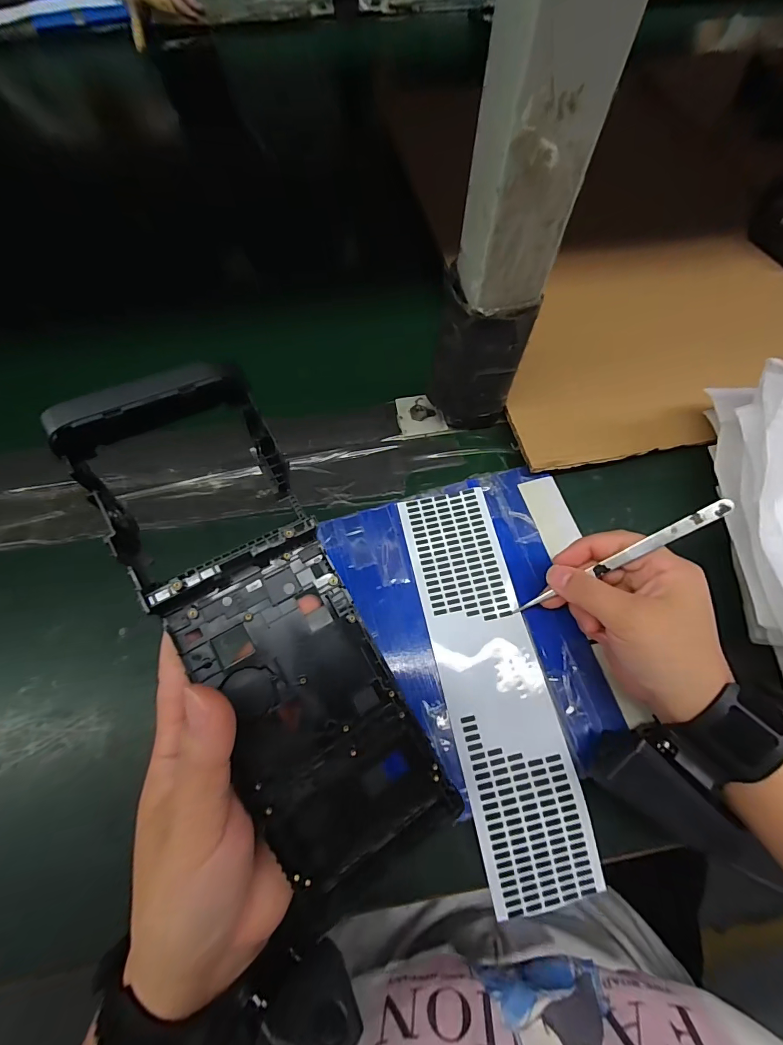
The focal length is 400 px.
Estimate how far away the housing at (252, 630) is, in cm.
17.6
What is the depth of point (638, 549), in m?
0.242
